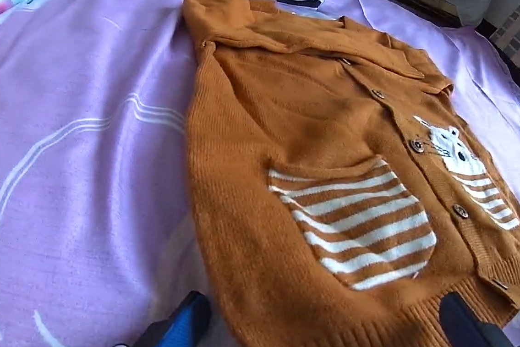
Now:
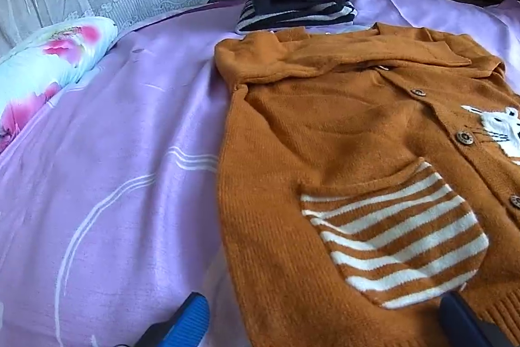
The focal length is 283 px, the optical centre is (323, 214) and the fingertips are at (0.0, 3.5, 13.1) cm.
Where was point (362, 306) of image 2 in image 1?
[336, 287]
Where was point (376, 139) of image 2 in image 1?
[340, 129]
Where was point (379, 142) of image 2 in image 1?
[343, 133]
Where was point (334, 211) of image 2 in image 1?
[300, 191]
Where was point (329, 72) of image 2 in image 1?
[297, 52]
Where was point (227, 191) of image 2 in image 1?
[199, 154]
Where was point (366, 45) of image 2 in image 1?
[334, 36]
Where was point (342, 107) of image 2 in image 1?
[307, 90]
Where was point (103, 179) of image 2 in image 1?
[48, 115]
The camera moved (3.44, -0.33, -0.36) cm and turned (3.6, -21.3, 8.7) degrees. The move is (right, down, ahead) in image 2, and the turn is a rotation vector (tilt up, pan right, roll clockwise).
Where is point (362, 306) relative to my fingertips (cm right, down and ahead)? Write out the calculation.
Match in image 1: (336, 287)
Lens distortion: small
Corrected for the turn = (336, 287) rotated by (-3.6, 21.3, -8.7) degrees = (464, 303)
Disparity in x = 464 - 362 = 102 px
Pixels from centre = 464 - 323 = 141 px
Depth = (focal length * move right - pixels from centre * move ahead) / disparity = (283 * 3.44 - 141 * (-0.36)) / 102 = (973.52 - (-50.76)) / 102 = 1024.28 / 102 = 10.0 cm
Right of the camera: about 1.4 cm
Down from the camera: about 3.4 cm
Offset = (right, down, depth) - fingertips = (1.4, 3.4, 10.0) - (0.0, 3.5, 13.1) = (1.4, -0.1, -3.1) cm
Between the fingers? maybe
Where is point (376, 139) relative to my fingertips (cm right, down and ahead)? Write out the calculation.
Match in image 1: (340, 129)
Lens distortion: small
Corrected for the turn = (340, 129) rotated by (-3.6, 21.3, -8.7) degrees = (438, 131)
Disparity in x = 438 - 376 = 62 px
Pixels from centre = 438 - 323 = 115 px
Depth = (focal length * move right - pixels from centre * move ahead) / disparity = (283 * 3.44 - 115 * (-0.36)) / 62 = (973.52 - (-41.4)) / 62 = 1014.92 / 62 = 16.4 cm
Right of the camera: about 3.2 cm
Down from the camera: about -4.6 cm
Offset = (right, down, depth) - fingertips = (3.2, -4.6, 16.4) - (0.0, 3.5, 13.1) = (3.2, -8.1, 3.3) cm
Between the fingers? no
